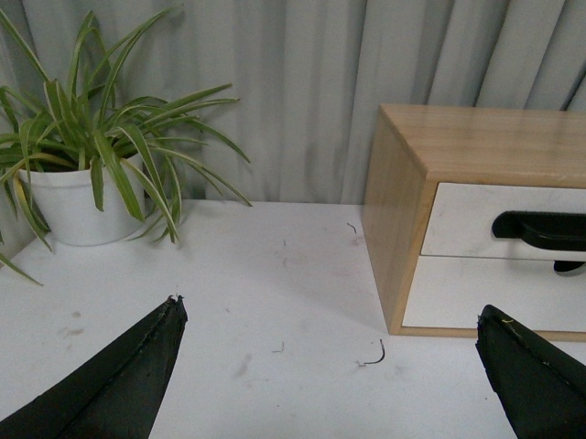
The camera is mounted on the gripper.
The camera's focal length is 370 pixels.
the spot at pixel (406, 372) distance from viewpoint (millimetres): 383
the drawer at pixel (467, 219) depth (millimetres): 342
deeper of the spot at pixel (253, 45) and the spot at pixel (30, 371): spot at pixel (253, 45)
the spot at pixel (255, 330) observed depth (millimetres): 428
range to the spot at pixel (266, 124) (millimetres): 625
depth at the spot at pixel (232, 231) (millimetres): 610
